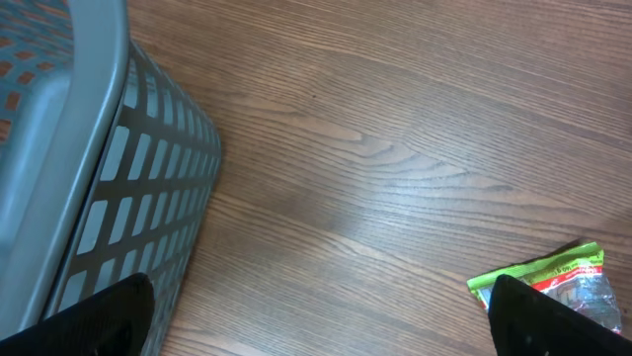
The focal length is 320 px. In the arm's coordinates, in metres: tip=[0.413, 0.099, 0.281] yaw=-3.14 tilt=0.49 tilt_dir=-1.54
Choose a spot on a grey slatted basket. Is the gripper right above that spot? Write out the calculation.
Grey slatted basket: at (109, 225)
Where the gripper would land: (320, 216)
Gap right in the image ≈ -0.106 m
Gap up in the image ≈ 0.012 m (measured in the arm's xy plane; from this camera angle, the point appears below the landing spot)
Image right, in the arm's axes = (cos(yaw), sin(yaw)) = (cos(-3.14), sin(-3.14)) = (-1.000, -0.002)
Image up, in the arm's axes = (-sin(yaw), cos(yaw)) = (0.002, -1.000)
Move = gap right × image right + gap up × image up = -0.106 × (-1.000, -0.002) + 0.012 × (0.002, -1.000) = (0.106, -0.012) m
Target = tip + move = (0.413, 0.099) + (0.106, -0.012) = (0.519, 0.087) m
Length of the move = √(0.106² + (-0.012)²) = 0.107 m
Lined up (within 0.02 m)? 0.107 ≥ 0.02, so no
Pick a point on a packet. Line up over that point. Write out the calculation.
Packet: at (565, 275)
Where the gripper would land: (320, 216)
Gap right in the image ≈ 0.283 m
Gap up in the image ≈ -0.063 m
Image right, in the arm's axes = (cos(yaw), sin(yaw)) = (cos(-3.14), sin(-3.14)) = (-1.000, -0.002)
Image up, in the arm's axes = (-sin(yaw), cos(yaw)) = (0.002, -1.000)
Move = gap right × image right + gap up × image up = 0.283 × (-1.000, -0.002) + (-0.063) × (0.002, -1.000) = (-0.283, 0.062) m
Target = tip + move = (0.413, 0.099) + (-0.283, 0.062) = (0.130, 0.161) m
Length of the move = √((-0.283)² + 0.062²) = 0.290 m
Lined up before moving (within 0.02 m)? 0.290 ≥ 0.02, so no
